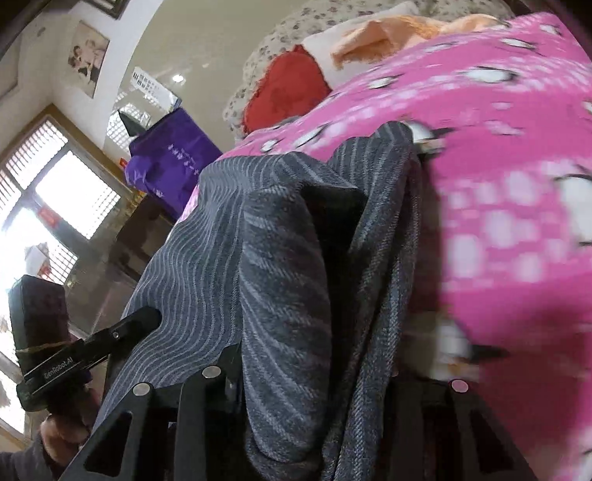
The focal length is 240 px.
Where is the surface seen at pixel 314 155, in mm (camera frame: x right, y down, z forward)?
(16, -74, 201)

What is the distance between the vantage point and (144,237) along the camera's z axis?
1566mm

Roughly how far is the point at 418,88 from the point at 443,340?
20.1 cm

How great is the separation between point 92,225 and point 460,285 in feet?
9.465

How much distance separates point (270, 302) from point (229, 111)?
3.855ft

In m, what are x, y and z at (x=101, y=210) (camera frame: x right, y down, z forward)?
(-2.099, -0.395, 1.977)

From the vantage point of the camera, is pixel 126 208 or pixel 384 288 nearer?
pixel 384 288

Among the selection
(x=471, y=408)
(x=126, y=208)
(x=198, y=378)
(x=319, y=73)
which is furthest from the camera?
(x=126, y=208)

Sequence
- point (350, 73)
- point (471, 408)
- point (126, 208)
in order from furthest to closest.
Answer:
point (126, 208)
point (350, 73)
point (471, 408)

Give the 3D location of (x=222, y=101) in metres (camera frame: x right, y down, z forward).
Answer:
(-0.450, -0.876, 1.271)

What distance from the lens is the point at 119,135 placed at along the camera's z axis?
5.859 feet

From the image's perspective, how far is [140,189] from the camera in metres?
0.724

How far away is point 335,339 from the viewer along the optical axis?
0.238 feet

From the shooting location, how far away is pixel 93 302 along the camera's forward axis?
5.839 feet

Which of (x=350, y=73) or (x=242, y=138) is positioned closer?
(x=350, y=73)

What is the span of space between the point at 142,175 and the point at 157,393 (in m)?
0.775

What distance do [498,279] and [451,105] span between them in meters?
0.128

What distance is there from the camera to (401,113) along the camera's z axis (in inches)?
6.14

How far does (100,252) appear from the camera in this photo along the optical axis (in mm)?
1916

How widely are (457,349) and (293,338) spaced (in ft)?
0.235

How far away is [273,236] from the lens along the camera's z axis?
66mm

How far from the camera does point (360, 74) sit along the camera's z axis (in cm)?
33.4

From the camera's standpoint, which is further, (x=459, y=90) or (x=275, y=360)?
(x=459, y=90)
